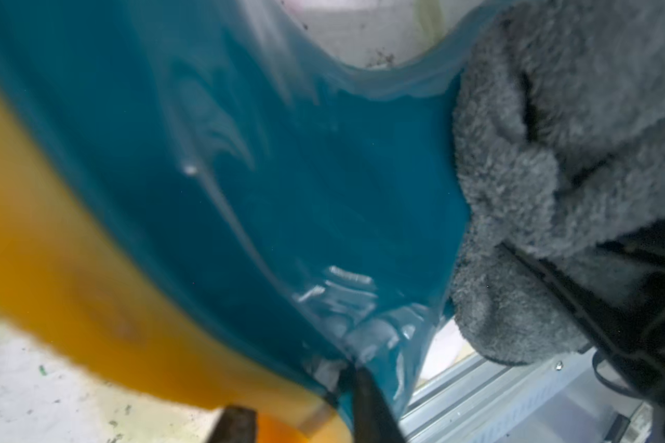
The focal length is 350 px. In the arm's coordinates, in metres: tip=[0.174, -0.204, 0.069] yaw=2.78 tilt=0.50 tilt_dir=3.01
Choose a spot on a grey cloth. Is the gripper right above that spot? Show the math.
Grey cloth: pixel (601, 108)
Spot straight below the gripper: (238, 276)
Gap right in the picture ≈ 0.066 m
Gap up in the picture ≈ 0.069 m
Picture right, in the arm's axes = (cos(yaw), sin(yaw)) = (cos(2.78), sin(2.78)) = (-0.935, 0.354)
Picture up, in the arm's axes = (-sin(yaw), cos(yaw)) = (-0.354, -0.935)
Move = gap right × picture right + gap up × picture up = 0.066 × (-0.935, 0.354) + 0.069 × (-0.354, -0.935) = (-0.086, -0.041) m
New position = tip + move = (0.174, -0.204) + (-0.086, -0.041) = (0.088, -0.245) m
Length of the move = √((-0.086)² + (-0.041)²) = 0.095 m
Lined up (within 0.02 m)? 0.095 ≥ 0.02, so no
